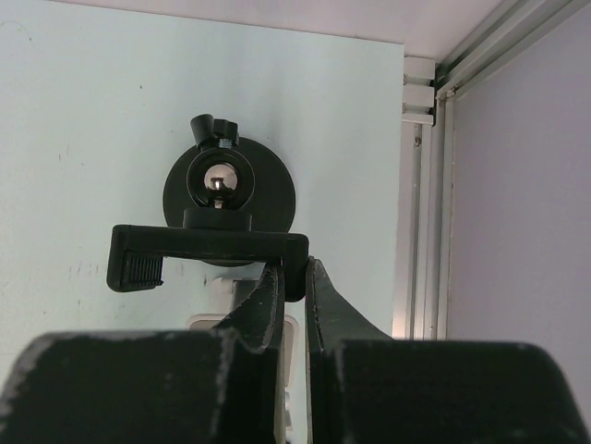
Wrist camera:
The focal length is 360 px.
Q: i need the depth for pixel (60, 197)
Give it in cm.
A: about 30.4 centimeters
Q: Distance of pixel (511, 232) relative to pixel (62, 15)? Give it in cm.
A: about 42.3 centimeters
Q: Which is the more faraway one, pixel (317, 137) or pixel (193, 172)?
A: pixel (317, 137)
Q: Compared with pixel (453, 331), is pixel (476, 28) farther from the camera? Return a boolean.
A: false
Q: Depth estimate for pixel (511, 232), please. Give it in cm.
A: about 29.1 centimeters
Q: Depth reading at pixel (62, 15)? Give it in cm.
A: about 31.1 centimeters
